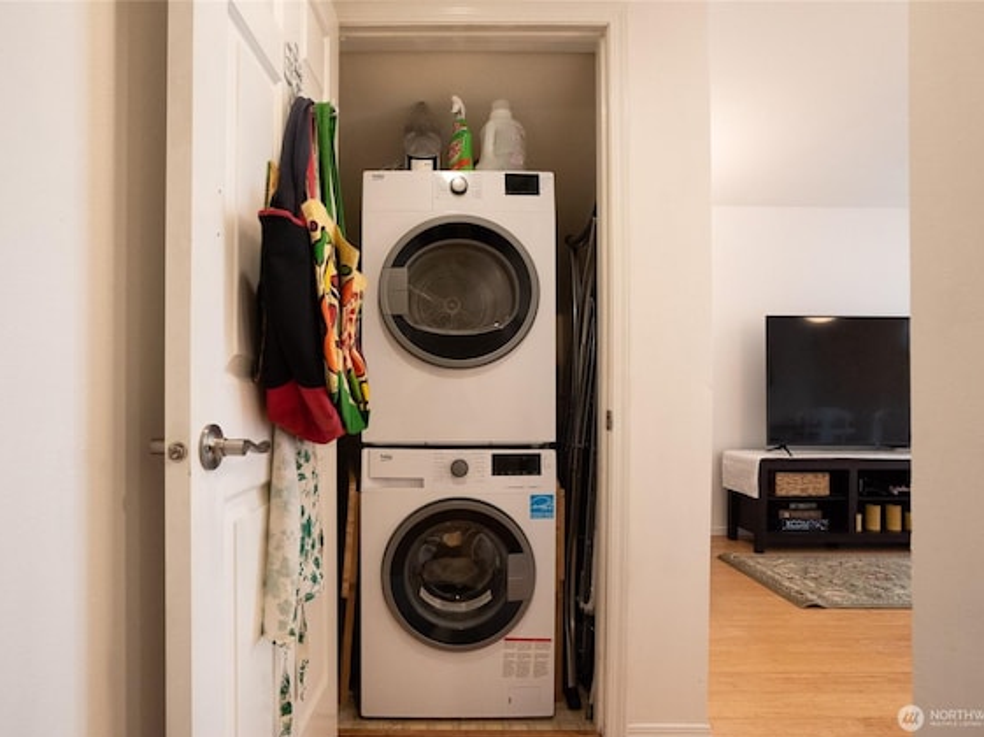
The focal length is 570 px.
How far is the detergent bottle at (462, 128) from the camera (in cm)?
202.0
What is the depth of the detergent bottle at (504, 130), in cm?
207.8
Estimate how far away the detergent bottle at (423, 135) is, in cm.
213.3
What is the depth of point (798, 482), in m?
3.832
